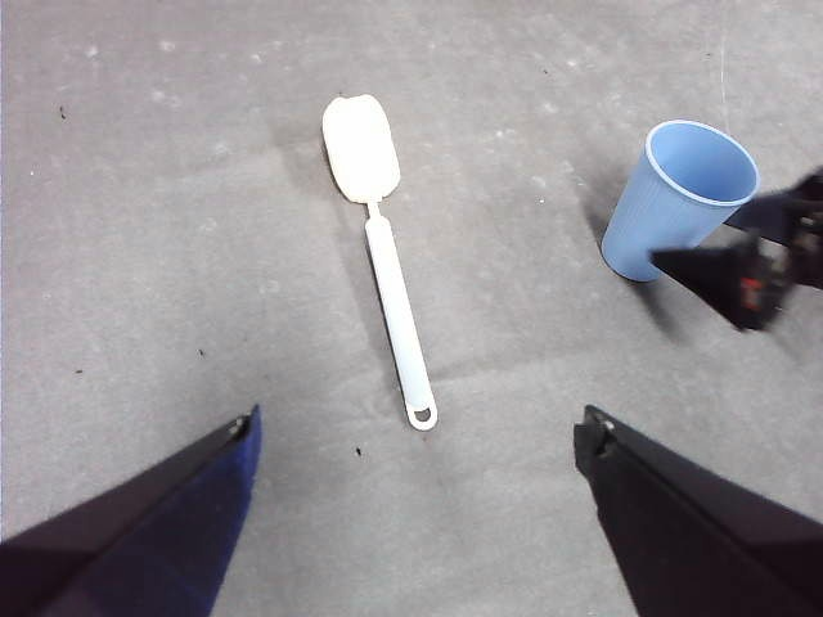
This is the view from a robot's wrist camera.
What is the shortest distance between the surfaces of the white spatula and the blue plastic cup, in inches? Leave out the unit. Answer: 6
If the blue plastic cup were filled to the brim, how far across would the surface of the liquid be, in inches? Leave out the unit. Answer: 3
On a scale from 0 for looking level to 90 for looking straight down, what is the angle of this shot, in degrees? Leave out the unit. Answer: 56
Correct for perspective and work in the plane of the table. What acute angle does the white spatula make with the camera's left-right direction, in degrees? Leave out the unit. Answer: 72
